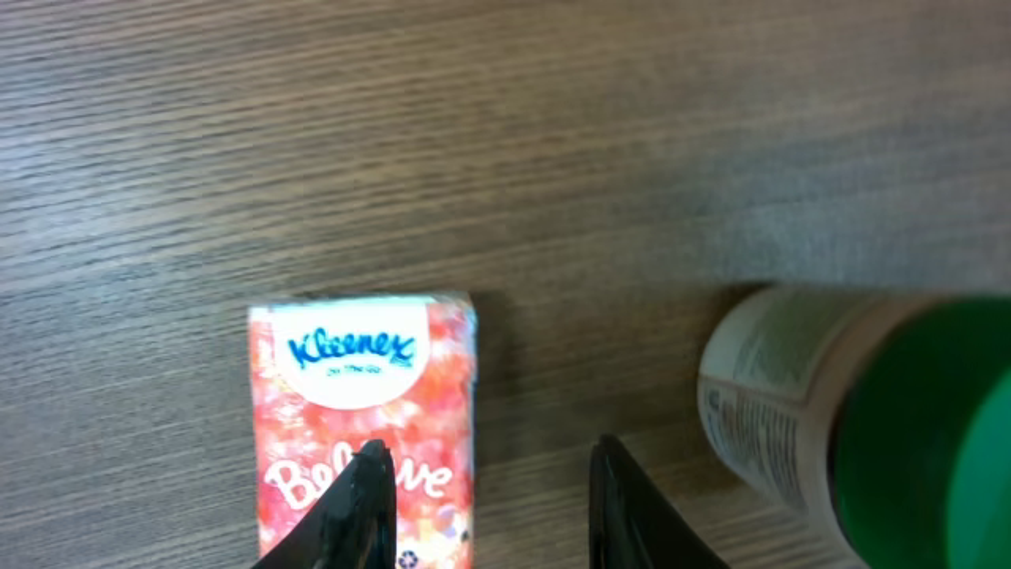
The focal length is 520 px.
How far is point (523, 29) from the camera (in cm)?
15.3
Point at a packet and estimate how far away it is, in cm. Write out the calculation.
Pixel: (364, 362)
Opposite edges: (256, 432), (471, 432)
Size in the image = 471 − 256 = 215 px
Actual size ≈ 5.3 cm
Depth = focal length × actual size ÷ size in the image = 520 × 5.3 ÷ 215 = 12.8 cm
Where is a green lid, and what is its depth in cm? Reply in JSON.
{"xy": [921, 459], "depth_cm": 8.7}
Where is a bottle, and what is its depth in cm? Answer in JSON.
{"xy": [855, 378], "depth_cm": 10.4}
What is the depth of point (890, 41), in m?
0.167
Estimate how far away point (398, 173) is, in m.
0.150
